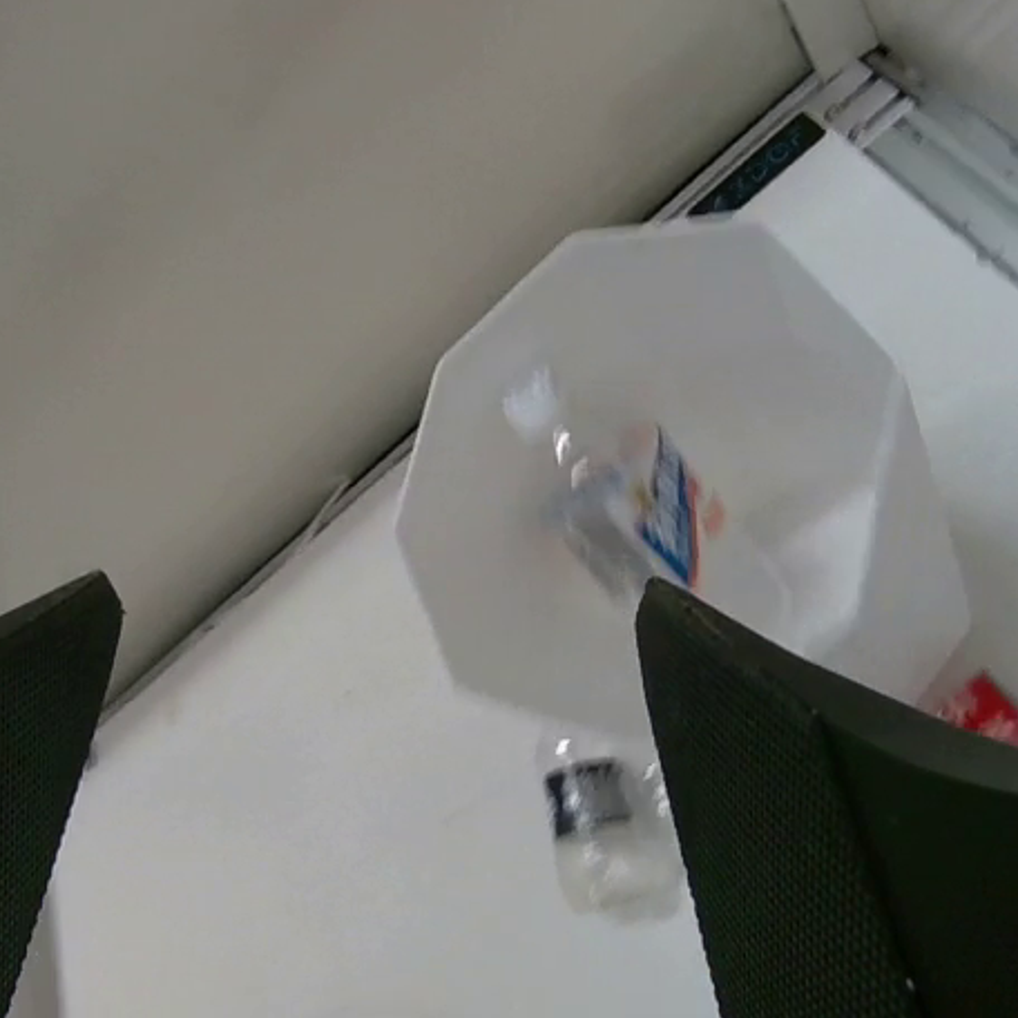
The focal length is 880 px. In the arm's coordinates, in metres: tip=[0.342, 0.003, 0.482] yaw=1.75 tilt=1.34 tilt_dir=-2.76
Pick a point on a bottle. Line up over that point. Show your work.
Bottle: at (630, 510)
Where the gripper would land: (948, 769)
Offset right in the picture ≈ -0.077 m
Offset up in the picture ≈ 0.113 m
Picture right, in the arm's axes = (cos(yaw), sin(yaw)) = (cos(1.75), sin(1.75)) = (-0.178, 0.984)
Picture up, in the arm's axes = (-sin(yaw), cos(yaw)) = (-0.984, -0.178)
Move = offset right × picture right + offset up × picture up = -0.077 × (-0.178, 0.984) + 0.113 × (-0.984, -0.178) = (-0.097, -0.096) m
New position = tip + move = (0.342, 0.003) + (-0.097, -0.096) = (0.245, -0.093) m
Distance to move = √((-0.097)² + (-0.096)²) = 0.136 m
Lined up before the move (within 0.02 m)? 0.136 ≥ 0.02, so no
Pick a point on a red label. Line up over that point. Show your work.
Red label: at (978, 708)
Where the gripper would land: (948, 769)
Offset right in the picture ≈ 0.029 m
Offset up in the picture ≈ 0.025 m
Picture right, in the arm's axes = (cos(yaw), sin(yaw)) = (cos(1.75), sin(1.75)) = (-0.178, 0.984)
Picture up, in the arm's axes = (-sin(yaw), cos(yaw)) = (-0.984, -0.178)
Move = offset right × picture right + offset up × picture up = 0.029 × (-0.178, 0.984) + 0.025 × (-0.984, -0.178) = (-0.030, 0.024) m
New position = tip + move = (0.342, 0.003) + (-0.030, 0.024) = (0.312, 0.027) m
Distance to move = √((-0.030)² + 0.024²) = 0.038 m
Lined up before the move (within 0.02 m)? 0.038 ≥ 0.02, so no
